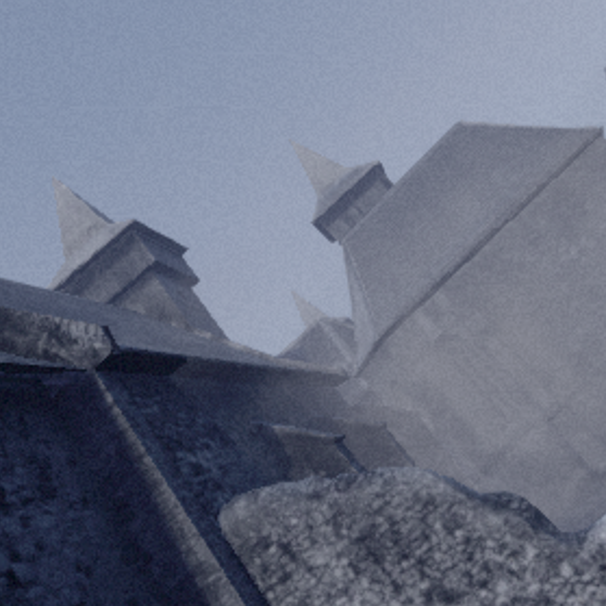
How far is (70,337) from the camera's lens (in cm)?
904

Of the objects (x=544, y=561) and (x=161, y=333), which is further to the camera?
(x=161, y=333)

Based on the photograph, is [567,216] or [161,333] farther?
[567,216]

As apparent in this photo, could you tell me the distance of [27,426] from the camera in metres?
8.14

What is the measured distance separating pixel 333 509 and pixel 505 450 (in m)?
16.4

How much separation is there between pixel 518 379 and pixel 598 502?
393cm

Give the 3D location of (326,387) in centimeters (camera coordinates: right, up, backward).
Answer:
(66, -232, -2069)

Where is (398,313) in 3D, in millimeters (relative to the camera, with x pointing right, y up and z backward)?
(3321, -241, -24802)

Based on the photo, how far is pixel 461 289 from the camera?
24097 mm

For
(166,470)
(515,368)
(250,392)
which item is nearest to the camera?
(166,470)

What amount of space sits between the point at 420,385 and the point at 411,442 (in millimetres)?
3657

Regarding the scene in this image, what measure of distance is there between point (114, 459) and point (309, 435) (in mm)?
4337

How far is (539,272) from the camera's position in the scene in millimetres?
23093

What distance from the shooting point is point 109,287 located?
23.3m

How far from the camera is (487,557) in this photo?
7.82 m

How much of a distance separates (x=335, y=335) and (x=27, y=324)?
963 inches

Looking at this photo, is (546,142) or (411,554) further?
(546,142)

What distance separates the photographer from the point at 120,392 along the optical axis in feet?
30.1

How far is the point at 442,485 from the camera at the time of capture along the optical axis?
8.06 meters

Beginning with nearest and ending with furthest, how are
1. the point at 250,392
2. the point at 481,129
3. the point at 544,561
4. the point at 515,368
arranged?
the point at 544,561, the point at 250,392, the point at 515,368, the point at 481,129

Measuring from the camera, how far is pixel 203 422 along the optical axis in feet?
35.5

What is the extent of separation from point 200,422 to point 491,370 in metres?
15.2

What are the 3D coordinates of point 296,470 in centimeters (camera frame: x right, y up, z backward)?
(-13, -274, -1230)
